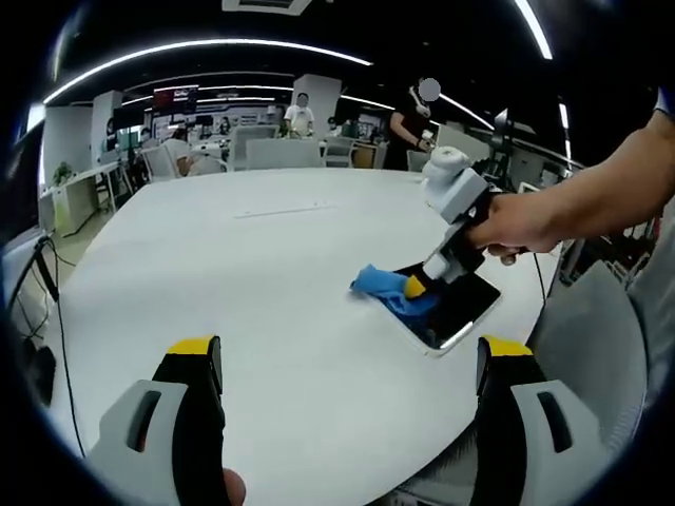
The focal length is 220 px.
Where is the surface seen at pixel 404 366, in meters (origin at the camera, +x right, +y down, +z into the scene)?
(0.069, 0.141, 0.235)

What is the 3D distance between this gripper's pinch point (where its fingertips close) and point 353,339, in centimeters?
15.7

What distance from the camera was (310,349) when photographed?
0.248m

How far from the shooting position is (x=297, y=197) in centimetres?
75.4

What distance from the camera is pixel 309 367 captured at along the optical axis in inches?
8.87

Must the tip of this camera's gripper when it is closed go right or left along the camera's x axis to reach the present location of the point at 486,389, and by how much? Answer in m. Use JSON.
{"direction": "right", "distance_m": 0.057}

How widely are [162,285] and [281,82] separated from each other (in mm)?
5769

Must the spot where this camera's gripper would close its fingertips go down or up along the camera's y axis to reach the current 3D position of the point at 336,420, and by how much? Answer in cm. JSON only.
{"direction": "down", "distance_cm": 11.8}

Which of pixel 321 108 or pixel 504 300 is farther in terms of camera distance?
pixel 321 108

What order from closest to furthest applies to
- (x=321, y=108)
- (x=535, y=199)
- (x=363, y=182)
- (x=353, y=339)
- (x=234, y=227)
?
(x=535, y=199) → (x=353, y=339) → (x=234, y=227) → (x=363, y=182) → (x=321, y=108)

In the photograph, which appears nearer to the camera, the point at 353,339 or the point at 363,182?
the point at 353,339

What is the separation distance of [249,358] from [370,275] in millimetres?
203

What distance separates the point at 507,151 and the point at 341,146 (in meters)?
2.764

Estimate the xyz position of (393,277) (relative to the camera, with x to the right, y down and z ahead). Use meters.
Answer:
(0.069, 0.043, 0.323)

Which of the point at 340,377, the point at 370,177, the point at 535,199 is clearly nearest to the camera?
the point at 535,199

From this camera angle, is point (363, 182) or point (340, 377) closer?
point (340, 377)

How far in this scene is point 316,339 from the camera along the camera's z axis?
0.855 feet

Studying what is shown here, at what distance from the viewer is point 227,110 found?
12.976ft

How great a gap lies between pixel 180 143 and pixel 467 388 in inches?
97.30

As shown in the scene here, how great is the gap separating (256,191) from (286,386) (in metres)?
0.748

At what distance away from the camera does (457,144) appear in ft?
3.969

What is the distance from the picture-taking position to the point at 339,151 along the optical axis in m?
3.663

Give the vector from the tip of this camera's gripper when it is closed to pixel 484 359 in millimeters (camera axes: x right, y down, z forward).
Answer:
(65, 0, -46)

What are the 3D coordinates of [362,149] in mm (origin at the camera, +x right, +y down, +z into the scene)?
(305, -1962, 4097)

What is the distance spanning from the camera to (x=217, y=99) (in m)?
3.713

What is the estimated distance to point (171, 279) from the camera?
30.9 cm

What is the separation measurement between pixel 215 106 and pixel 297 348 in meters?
5.806
